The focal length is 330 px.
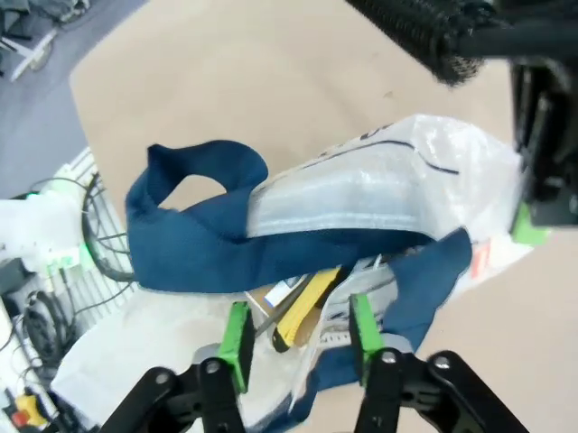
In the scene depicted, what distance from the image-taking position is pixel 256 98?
431 millimetres

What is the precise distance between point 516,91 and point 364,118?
26.1 centimetres

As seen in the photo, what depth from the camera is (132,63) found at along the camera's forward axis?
0.47m

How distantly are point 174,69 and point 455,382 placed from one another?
1.727 feet

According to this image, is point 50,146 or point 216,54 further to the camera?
point 50,146

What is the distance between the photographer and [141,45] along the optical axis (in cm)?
46.4

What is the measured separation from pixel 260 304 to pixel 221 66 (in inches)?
13.58

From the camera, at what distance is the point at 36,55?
4.990 feet

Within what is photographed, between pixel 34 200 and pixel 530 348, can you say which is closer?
pixel 530 348

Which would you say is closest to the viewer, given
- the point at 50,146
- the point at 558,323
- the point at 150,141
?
the point at 558,323

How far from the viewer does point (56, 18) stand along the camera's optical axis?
141.6 centimetres

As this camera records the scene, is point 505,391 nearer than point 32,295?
Yes

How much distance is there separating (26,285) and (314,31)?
0.87 metres

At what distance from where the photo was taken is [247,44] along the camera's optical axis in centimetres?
43.7

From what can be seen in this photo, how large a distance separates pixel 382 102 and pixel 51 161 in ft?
5.99

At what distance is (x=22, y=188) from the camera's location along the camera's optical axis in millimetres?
1510

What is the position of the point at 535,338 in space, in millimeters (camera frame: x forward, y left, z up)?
(335, -323, -155)

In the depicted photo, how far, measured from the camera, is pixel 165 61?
1.495 feet

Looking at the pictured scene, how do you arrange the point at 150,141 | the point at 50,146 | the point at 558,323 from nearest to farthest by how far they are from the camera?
the point at 558,323 < the point at 150,141 < the point at 50,146

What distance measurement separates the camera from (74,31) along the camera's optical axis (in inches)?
58.46

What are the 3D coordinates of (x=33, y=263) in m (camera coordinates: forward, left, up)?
(0.547, 0.560, -0.088)

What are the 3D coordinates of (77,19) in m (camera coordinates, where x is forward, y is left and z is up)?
(1.488, 1.395, 1.314)

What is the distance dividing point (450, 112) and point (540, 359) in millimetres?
363
